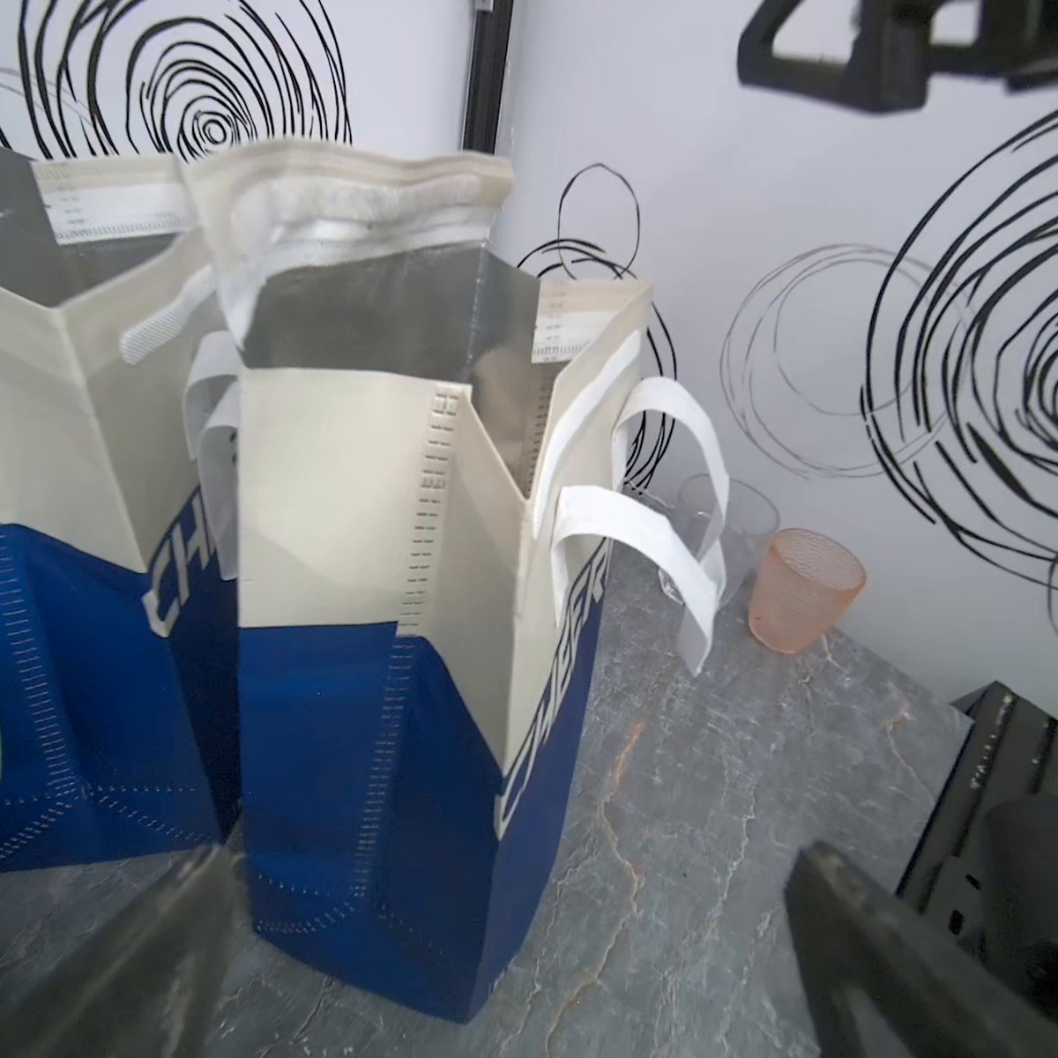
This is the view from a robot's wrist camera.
Input: Can u tell how long the pink cup at (805, 592) is
Output: At its longest, the pink cup at (805, 592) measures roughly 10 cm.
Input: Report the point-to-point distance between the pink cup at (805, 592) and the bag at (399, 548).
Output: Straight-line distance, the pink cup at (805, 592) to the bag at (399, 548): 39 cm.
Input: Find the depth of the pink cup at (805, 592).
Output: The pink cup at (805, 592) sits 45 cm from the camera.
